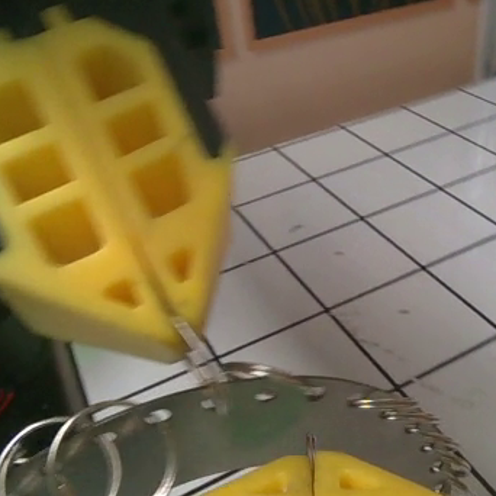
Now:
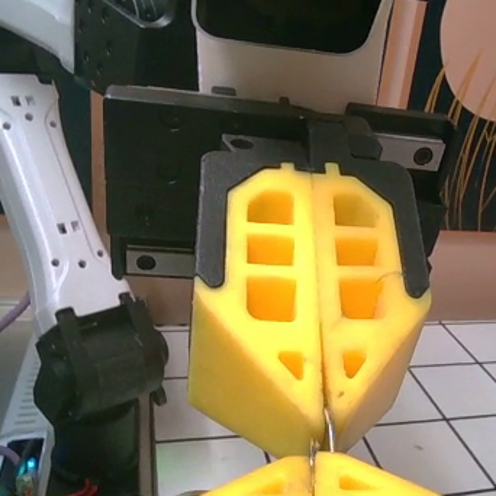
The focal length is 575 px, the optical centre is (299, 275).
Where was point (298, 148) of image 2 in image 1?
moved
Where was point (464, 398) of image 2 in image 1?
[378, 192]
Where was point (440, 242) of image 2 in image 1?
[321, 39]
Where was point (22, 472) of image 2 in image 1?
out of view
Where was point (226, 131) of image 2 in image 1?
moved
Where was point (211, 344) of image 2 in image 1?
moved
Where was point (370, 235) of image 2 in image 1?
moved
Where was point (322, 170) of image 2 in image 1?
moved
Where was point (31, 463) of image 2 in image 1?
out of view
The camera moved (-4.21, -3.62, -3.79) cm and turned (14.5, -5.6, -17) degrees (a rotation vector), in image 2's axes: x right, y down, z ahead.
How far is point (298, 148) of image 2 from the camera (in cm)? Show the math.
In image 1: it moved, so can't triangulate
Estimated depth ≈ 14.5 cm
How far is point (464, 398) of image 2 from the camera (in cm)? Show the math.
In image 1: (378, 192)
Lens distortion: small
Corrected for the turn = (378, 192) rotated by (-14.5, 5.6, 17) degrees = (435, 372)
Parallax in x = 435 − 464 = -29 px
Pixels from centre = 435 − 299 = 136 px
Depth = (focal length × move right − pixels from centre × move ahead) ÷ parallax = (575 × (-4.21) − 136 × (-3.79)) ÷ (-29) = (-2420.75 − (-515.44)) ÷ (-29) = -1905.31 ÷ (-29) = 65.7 cm
